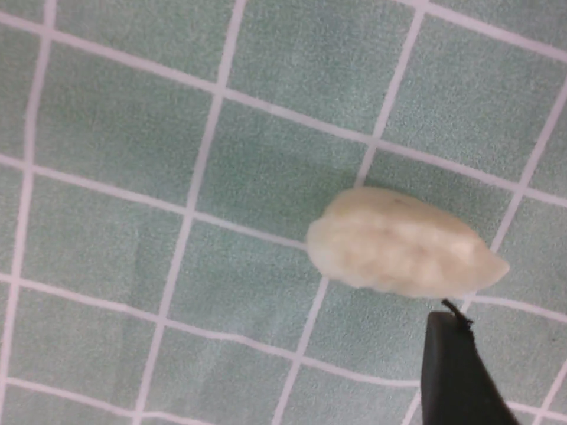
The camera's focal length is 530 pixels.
### I want to know how far the surface at 3,18 is from the camera. A rough figure will do. Don't use digits.
fifteen centimetres

### What distance is the surface at 113,56 from the camera at? A rough figure will do. Don't use digits.
fifteen centimetres

### how far away is the surface at 485,98 from the surface at 113,56
A rough figure will do. Don't use digits.
eleven centimetres

### Checking: how far is the surface at 393,162 from my camera right now? A rough figure will do. Don't use digits.
sixteen centimetres

